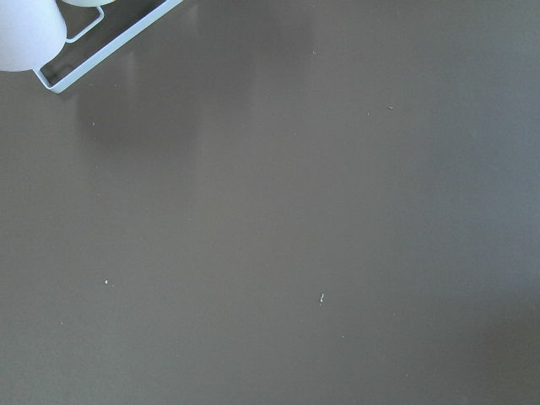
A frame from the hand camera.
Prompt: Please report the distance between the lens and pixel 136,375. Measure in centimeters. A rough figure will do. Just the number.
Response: 37

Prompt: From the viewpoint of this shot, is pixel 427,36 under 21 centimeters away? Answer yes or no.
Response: No.

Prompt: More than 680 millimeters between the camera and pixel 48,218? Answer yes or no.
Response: No.

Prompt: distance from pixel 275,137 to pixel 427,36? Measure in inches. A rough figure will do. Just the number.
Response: 7

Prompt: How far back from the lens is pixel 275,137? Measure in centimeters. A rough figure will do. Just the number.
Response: 37

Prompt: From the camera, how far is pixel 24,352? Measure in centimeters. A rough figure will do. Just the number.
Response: 37

